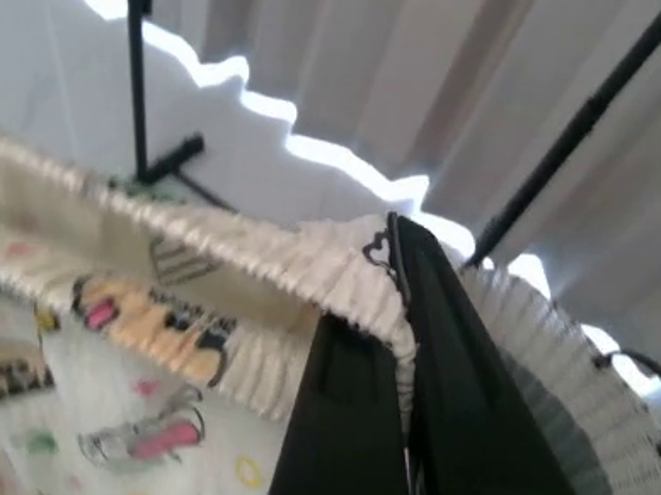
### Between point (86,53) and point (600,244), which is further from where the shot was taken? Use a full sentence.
Given point (600,244) and point (86,53), the farther one from the lens is point (86,53).

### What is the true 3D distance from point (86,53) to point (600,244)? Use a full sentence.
The distance from point (86,53) to point (600,244) is 140 cm.

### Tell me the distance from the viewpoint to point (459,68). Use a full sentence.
Relative to the camera, point (459,68) sits at a depth of 118 cm.

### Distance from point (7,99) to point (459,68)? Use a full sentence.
The real-world distance between point (459,68) and point (7,99) is approximately 109 cm.

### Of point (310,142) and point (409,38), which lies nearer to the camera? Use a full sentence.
In this photo, of point (310,142) and point (409,38), the one closer to the camera is point (409,38).

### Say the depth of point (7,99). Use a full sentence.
The camera is separated from point (7,99) by 137 cm.

